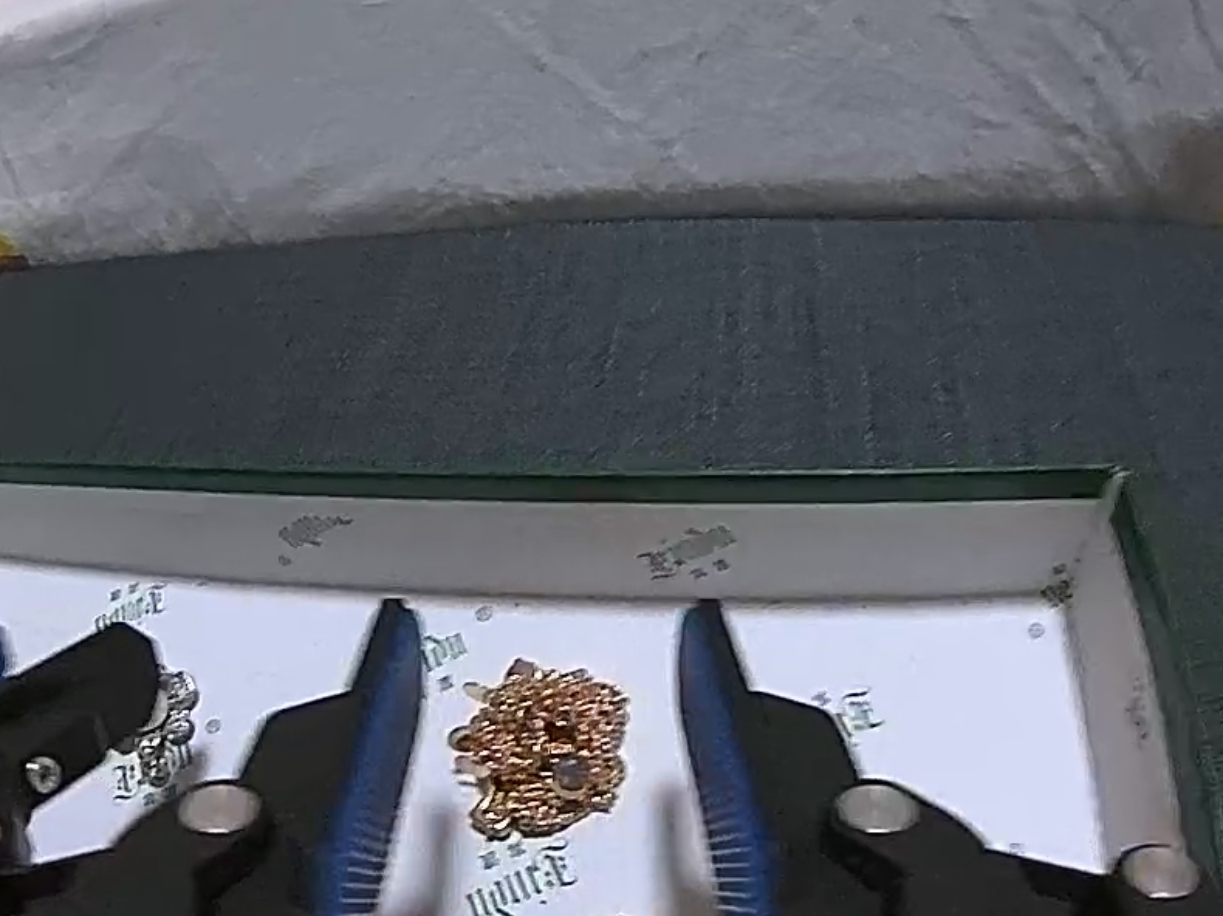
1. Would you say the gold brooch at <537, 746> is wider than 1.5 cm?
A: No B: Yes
B
